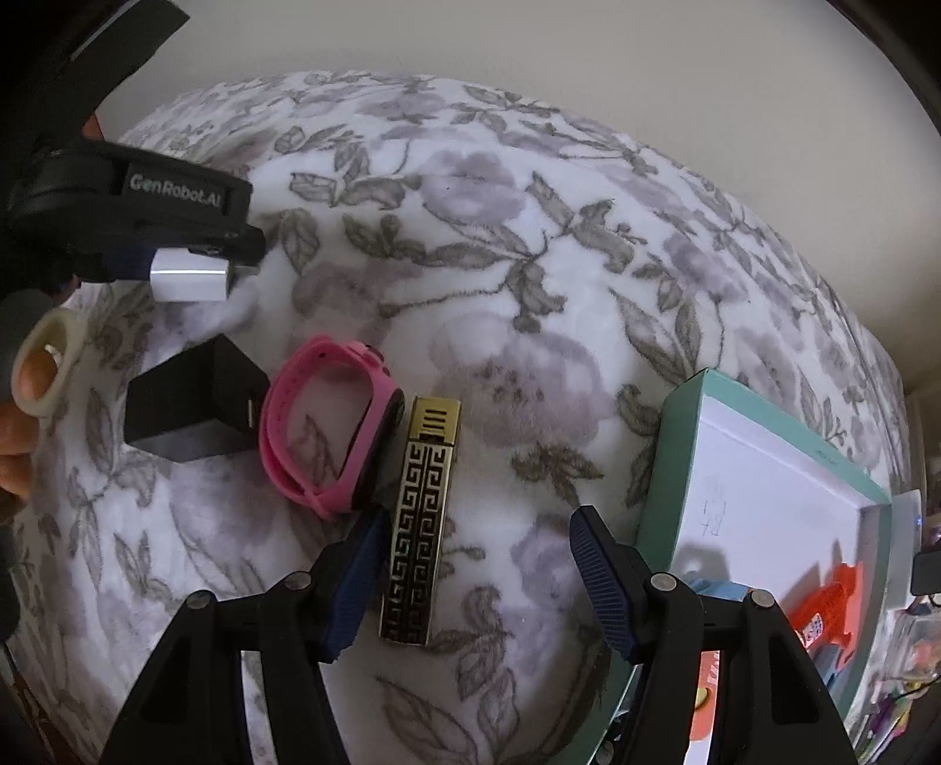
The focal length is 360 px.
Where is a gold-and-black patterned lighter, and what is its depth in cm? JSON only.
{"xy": [421, 518], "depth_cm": 10.7}
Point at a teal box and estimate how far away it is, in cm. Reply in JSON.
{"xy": [671, 471], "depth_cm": 11.9}
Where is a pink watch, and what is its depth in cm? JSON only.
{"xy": [330, 424], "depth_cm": 12.9}
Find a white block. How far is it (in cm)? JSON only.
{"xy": [189, 277], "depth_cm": 11.9}
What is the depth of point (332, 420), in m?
0.130
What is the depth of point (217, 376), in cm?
9.1
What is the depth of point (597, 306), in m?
0.162
